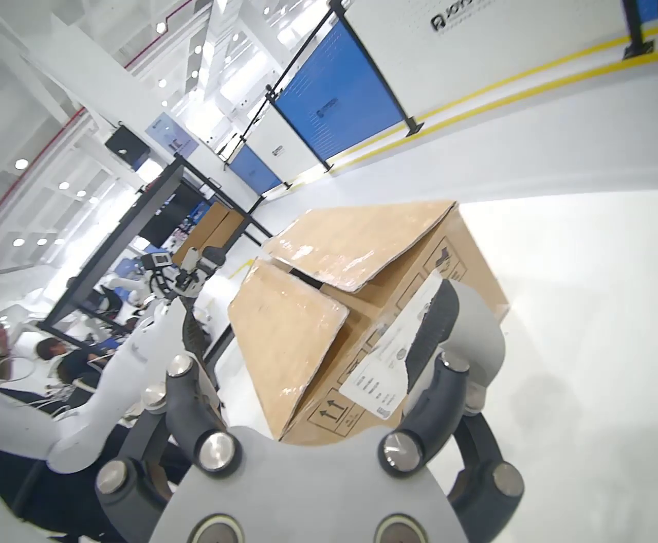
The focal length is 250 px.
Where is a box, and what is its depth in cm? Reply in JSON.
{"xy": [302, 336], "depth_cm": 24.2}
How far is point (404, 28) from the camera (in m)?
1.567
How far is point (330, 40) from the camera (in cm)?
191.4
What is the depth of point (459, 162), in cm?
148.3
